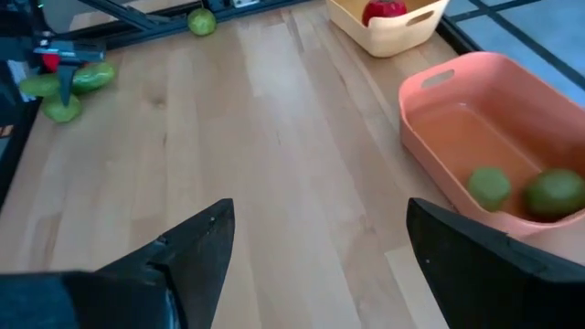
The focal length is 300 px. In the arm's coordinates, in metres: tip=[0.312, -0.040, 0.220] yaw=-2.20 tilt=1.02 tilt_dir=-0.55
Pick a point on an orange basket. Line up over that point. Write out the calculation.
Orange basket: pixel (488, 118)
Spot straight below the gripper: (331, 322)
Gap right in the image ≈ 0.221 m
Gap up in the image ≈ 0.228 m
Image right, in the arm's axes = (cos(yaw), sin(yaw)) = (cos(-2.20), sin(-2.20)) = (-0.589, -0.808)
Image up, in the arm's axes = (-sin(yaw), cos(yaw)) = (0.808, -0.589)
Move = gap right · image right + gap up · image up = 0.221 · (-0.589, -0.808) + 0.228 · (0.808, -0.589) = (0.054, -0.313) m
Goal = tip + move = (0.312, -0.040) + (0.054, -0.313) = (0.366, -0.353) m
Distance to move = √(0.054² + (-0.313)²) = 0.318 m
Already lined up (within 0.02 m)? 0.318 ≥ 0.02, so no
